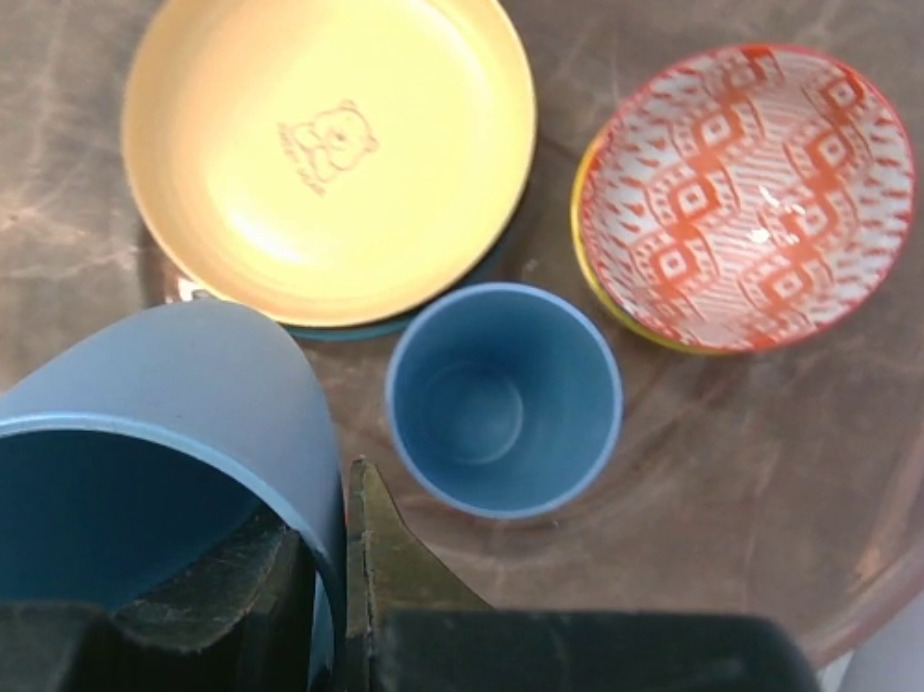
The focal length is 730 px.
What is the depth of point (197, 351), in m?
0.14
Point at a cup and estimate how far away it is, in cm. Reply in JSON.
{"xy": [503, 379], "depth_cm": 39.6}
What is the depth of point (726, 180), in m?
0.32
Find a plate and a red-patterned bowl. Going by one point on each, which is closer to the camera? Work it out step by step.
Plate: pixel (331, 106), depth: about 37.2 cm
Red-patterned bowl: pixel (746, 193), depth: about 32.1 cm
Comparison: 32.1 < 37.2
Closer to the camera: red-patterned bowl
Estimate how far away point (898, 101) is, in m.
0.40
